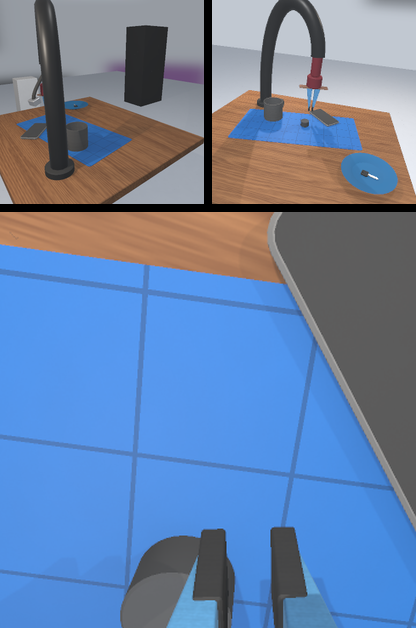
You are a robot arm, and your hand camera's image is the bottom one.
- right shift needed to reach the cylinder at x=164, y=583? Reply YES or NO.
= NO
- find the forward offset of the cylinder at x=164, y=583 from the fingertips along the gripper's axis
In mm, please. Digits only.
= 29
